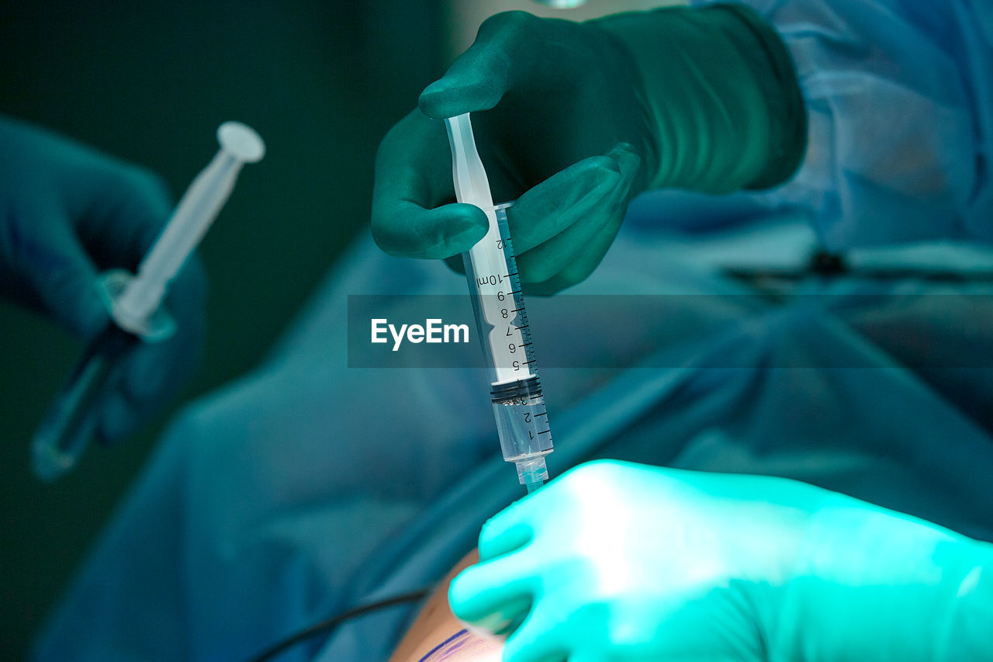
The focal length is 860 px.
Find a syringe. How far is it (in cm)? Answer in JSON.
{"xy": [502, 319], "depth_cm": 24.1}
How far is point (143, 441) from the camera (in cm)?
40.0
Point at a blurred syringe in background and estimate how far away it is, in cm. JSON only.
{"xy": [138, 307], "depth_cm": 34.0}
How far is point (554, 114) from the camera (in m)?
0.279
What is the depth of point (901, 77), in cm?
31.2
